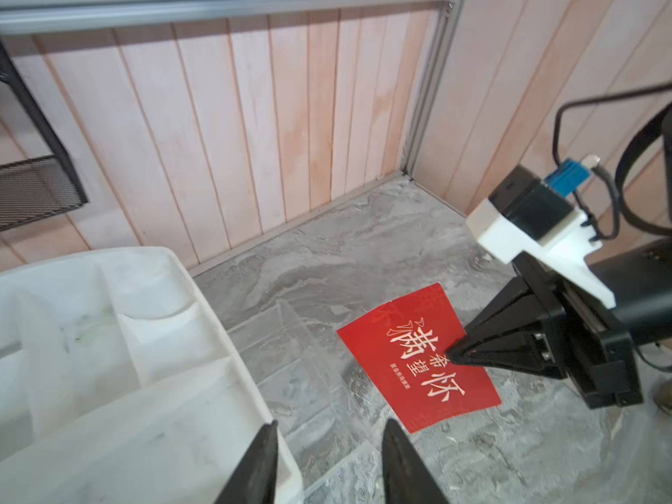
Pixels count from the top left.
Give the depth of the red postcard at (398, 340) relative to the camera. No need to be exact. roughly 238 millimeters
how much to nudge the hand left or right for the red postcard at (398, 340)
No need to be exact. right: 57 millimeters
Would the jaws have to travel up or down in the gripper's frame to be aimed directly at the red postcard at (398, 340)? down
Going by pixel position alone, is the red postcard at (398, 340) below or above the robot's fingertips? above
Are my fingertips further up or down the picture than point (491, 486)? up
